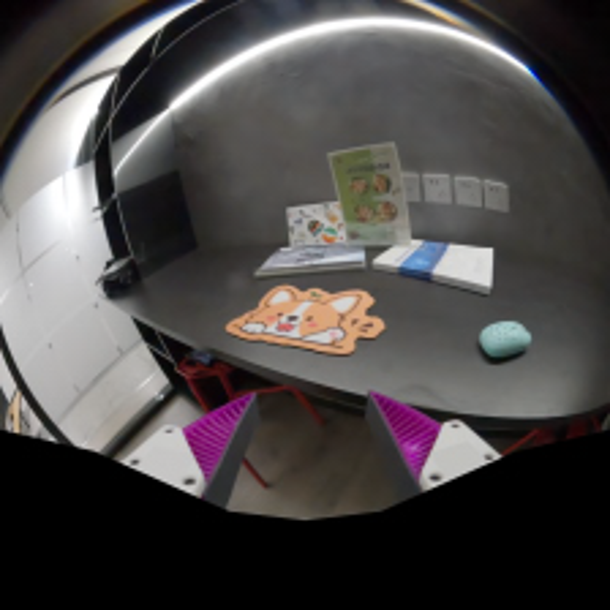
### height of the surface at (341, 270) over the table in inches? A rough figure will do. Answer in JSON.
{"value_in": 0}

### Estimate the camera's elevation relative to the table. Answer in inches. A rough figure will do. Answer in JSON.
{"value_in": 9}

